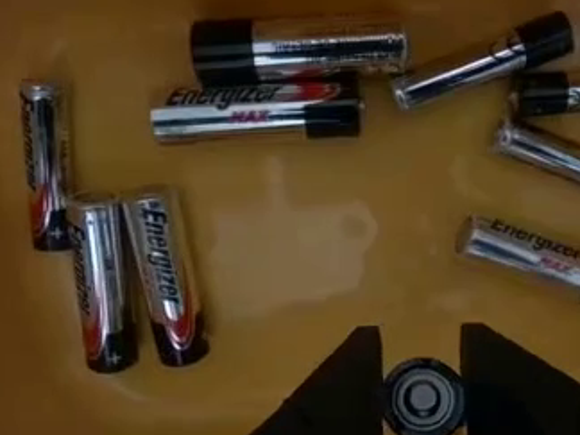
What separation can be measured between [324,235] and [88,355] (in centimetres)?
7.3

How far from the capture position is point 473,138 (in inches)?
5.81

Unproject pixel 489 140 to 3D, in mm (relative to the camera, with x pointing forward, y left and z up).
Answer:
(147, -52, 20)

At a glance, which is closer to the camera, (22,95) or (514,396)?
(514,396)

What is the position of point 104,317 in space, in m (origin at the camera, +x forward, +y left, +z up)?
(0.161, 0.049, -0.027)

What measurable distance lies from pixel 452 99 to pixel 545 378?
87 millimetres

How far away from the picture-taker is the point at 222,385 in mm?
178

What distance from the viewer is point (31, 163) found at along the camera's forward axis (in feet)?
0.505

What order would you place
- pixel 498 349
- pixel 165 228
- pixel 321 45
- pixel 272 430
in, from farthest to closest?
1. pixel 165 228
2. pixel 321 45
3. pixel 498 349
4. pixel 272 430

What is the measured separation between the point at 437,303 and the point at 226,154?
73 mm

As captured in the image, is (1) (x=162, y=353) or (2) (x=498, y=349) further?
(1) (x=162, y=353)

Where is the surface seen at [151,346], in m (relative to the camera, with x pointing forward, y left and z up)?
(0.174, 0.040, -0.038)

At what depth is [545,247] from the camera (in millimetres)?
148

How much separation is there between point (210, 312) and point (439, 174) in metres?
0.076

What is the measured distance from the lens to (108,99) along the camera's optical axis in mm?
153

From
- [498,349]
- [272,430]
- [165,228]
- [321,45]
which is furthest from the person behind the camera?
[165,228]

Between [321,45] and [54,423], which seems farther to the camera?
[54,423]

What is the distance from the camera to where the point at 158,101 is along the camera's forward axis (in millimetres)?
152

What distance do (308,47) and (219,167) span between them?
0.137 ft

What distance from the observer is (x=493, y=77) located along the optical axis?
5.35 inches

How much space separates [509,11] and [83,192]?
118 millimetres

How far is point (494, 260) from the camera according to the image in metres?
0.149

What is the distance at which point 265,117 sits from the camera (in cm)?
13.8
